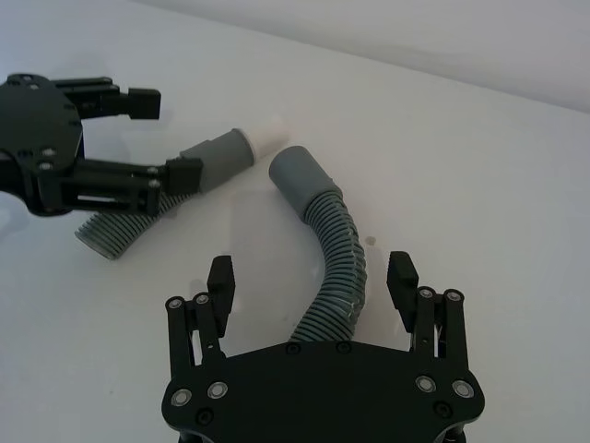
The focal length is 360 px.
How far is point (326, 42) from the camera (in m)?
0.33
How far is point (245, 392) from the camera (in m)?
0.10
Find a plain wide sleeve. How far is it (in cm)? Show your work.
Position in the image: (300, 176)
Opposite edges: (282, 194), (319, 166)
Apparent span = √((319 - 282)² + (194 - 166)²) = 46 px
Actual span ≈ 2.6 cm
Distance = focal length · actual span / apparent span = 360 · 2.6 / 46 = 20.3 cm
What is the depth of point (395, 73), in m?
0.29
